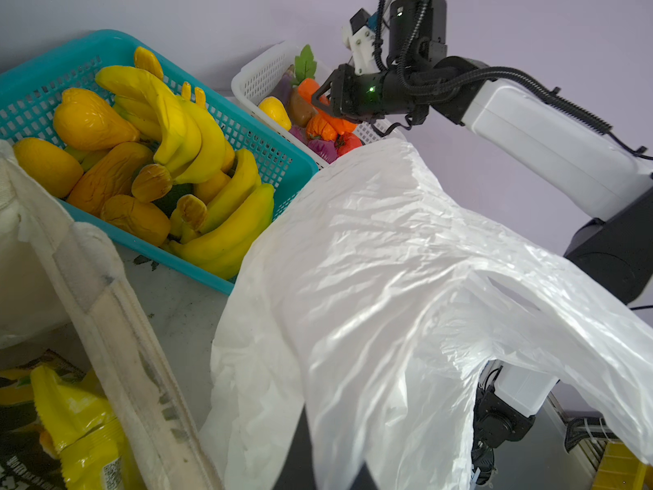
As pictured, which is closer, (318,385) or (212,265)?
(318,385)

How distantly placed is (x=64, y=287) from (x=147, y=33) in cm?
45.0

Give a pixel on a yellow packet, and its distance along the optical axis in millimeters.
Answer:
(70, 424), 181 millimeters

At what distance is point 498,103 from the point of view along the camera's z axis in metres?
0.301

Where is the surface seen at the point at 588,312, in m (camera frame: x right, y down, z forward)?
(0.095, 0.023, 0.099)

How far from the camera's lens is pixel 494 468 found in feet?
1.676

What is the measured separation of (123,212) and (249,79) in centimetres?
31.5

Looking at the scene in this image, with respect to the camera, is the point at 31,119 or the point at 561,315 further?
the point at 31,119

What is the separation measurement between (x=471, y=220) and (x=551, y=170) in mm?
251

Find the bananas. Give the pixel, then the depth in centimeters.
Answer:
[197,140], 34.8 centimeters

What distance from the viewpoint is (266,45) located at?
570 mm

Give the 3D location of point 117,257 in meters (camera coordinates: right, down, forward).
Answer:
(-0.120, 0.007, 0.158)

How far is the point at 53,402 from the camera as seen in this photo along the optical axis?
0.180 m

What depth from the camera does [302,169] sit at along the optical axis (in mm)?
469

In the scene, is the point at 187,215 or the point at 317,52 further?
the point at 317,52

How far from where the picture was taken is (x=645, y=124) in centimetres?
44.6

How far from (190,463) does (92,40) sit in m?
0.478

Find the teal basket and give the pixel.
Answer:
(27, 93)

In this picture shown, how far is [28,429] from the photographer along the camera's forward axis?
0.692 feet

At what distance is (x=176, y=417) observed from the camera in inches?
5.54
